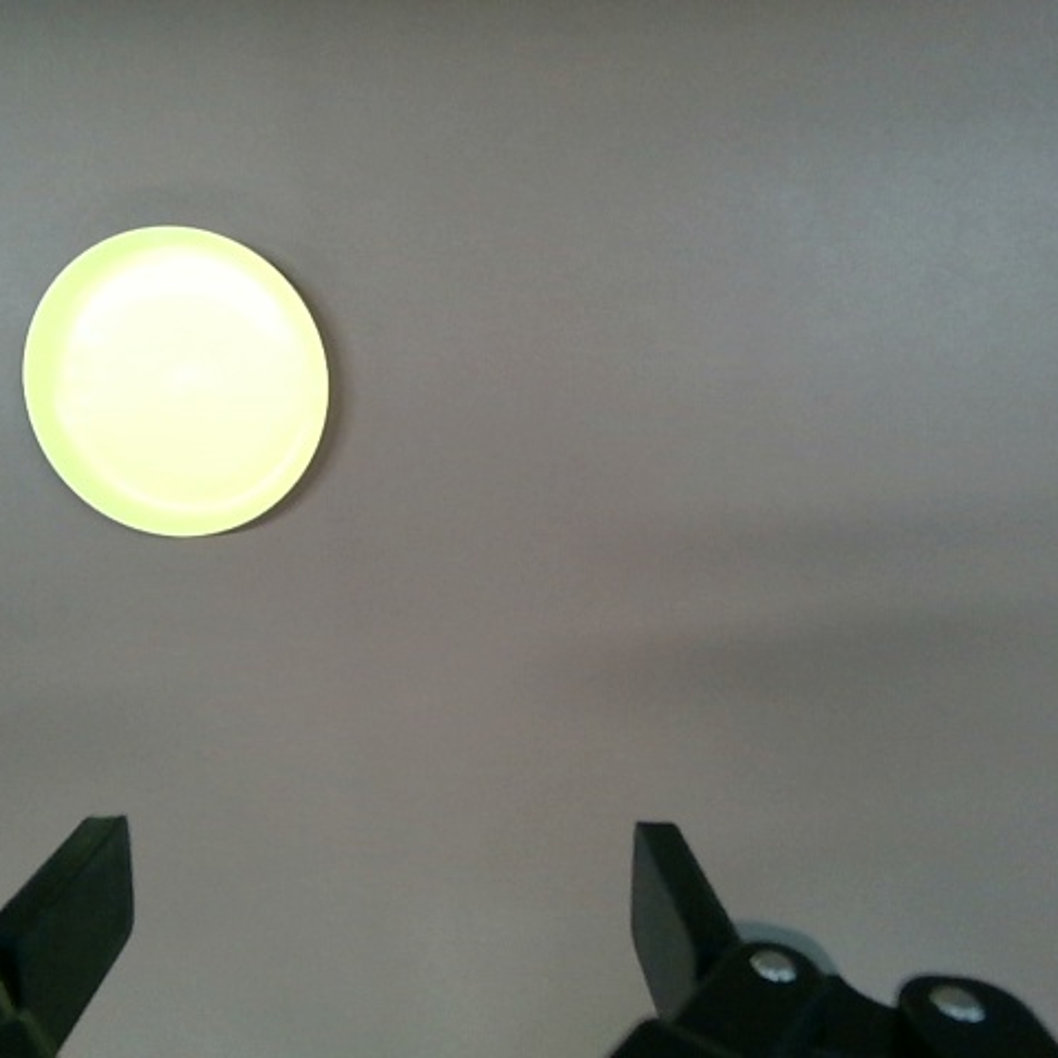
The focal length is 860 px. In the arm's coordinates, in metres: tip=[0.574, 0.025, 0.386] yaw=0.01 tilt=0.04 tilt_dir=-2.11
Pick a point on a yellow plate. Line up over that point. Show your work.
Yellow plate: at (175, 386)
Where the gripper would land: (436, 538)
Offset right in the picture ≈ -0.160 m
Offset up in the picture ≈ 0.098 m
Picture right, in the arm's axes = (cos(yaw), sin(yaw)) = (cos(0.01), sin(0.01)) = (1.000, 0.010)
Picture up, in the arm's axes = (-sin(yaw), cos(yaw)) = (-0.010, 1.000)
Move = offset right · picture right + offset up · picture up = -0.160 · (1.000, 0.010) + 0.098 · (-0.010, 1.000) = (-0.161, 0.096) m
Goal = tip + move = (0.574, 0.025) + (-0.161, 0.096) = (0.413, 0.121) m
Length of the move = √((-0.161)² + 0.096²) = 0.187 m
Lined up before the move (within 0.02 m)? 0.187 ≥ 0.02, so no
